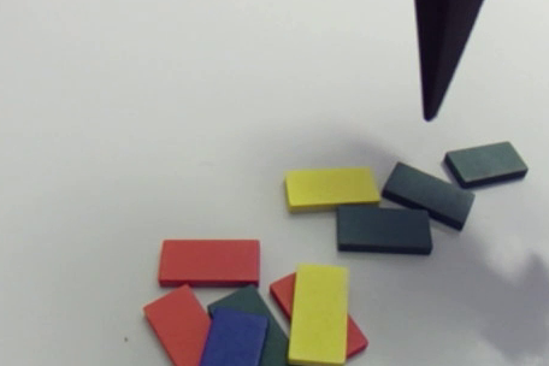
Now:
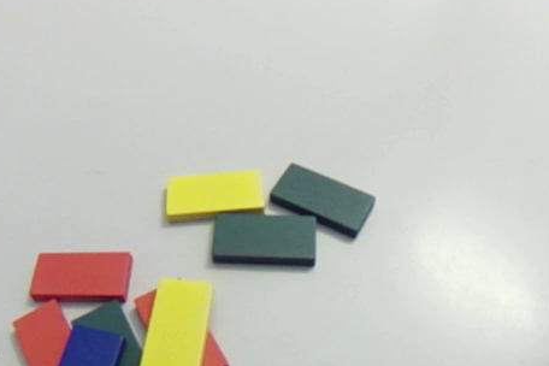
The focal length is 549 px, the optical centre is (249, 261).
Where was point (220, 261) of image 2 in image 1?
[346, 249]
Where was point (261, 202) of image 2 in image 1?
[377, 197]
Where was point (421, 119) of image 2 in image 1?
[500, 126]
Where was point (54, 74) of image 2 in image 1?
[145, 68]
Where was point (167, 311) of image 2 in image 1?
[309, 294]
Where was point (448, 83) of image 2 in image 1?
[517, 95]
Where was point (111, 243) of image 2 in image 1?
[236, 232]
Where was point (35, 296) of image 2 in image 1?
[164, 282]
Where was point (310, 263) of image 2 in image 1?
[426, 251]
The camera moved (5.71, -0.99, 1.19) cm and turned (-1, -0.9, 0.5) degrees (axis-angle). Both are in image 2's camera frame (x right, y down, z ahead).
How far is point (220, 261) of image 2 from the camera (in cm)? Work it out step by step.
In image 1: (346, 249)
Lens distortion: small
Without the rotation = (346, 249) rotated by (1, 0.9, -0.5) degrees = (355, 238)
Shift in x = 355 - 220 = 135 px
Pixels from centre = 355 - 249 = 106 px
Depth = (focal length * move right - pixels from centre * move ahead) / shift = (549 * 5.71 - 106 * 1.19) / 135 = (3134.79 - 126.14) / 135 = 3008.65 / 135 = 22.3 cm
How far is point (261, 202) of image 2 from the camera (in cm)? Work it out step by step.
In image 1: (377, 197)
Lens distortion: small
Without the rotation = (377, 197) rotated by (1, 0.9, -0.5) degrees = (386, 186)
Shift in x = 386 - 261 = 125 px
Pixels from centre = 386 - 249 = 137 px
Depth = (focal length * move right - pixels from centre * move ahead) / shift = (549 * 5.71 - 137 * 1.19) / 125 = (3134.79 - 163.03) / 125 = 2971.76 / 125 = 23.8 cm
